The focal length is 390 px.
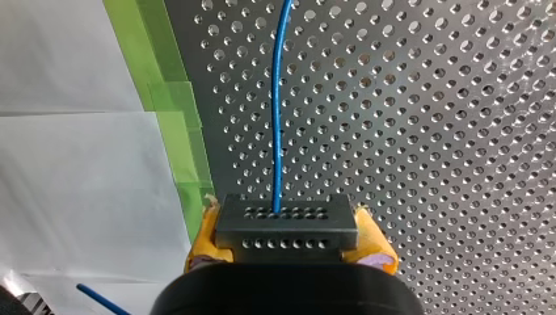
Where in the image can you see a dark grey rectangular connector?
[286, 225]

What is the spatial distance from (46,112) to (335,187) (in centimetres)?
29.4

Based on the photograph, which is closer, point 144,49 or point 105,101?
point 144,49

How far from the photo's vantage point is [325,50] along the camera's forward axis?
0.330 m

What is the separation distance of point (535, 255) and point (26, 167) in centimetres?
55.8

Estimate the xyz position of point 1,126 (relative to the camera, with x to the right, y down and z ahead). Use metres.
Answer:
(-0.282, -0.043, 0.402)

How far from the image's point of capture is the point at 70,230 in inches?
19.18

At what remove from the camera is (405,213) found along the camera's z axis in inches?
16.09

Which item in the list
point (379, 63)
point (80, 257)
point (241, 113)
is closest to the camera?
point (379, 63)

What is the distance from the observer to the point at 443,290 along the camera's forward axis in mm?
464

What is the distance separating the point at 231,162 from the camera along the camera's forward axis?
0.394 meters

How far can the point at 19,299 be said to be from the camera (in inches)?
22.80

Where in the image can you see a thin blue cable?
(278, 99)

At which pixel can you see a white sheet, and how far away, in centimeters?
(72, 171), 42.8 centimeters

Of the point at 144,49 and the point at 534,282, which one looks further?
the point at 534,282

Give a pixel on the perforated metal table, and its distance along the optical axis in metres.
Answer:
(426, 131), 0.358 metres

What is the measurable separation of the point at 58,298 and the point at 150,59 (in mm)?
426

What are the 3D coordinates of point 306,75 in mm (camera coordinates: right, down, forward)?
(23, -80, 340)

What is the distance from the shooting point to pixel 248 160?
1.283ft

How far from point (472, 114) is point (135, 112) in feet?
1.003

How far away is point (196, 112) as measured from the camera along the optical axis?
0.368 metres
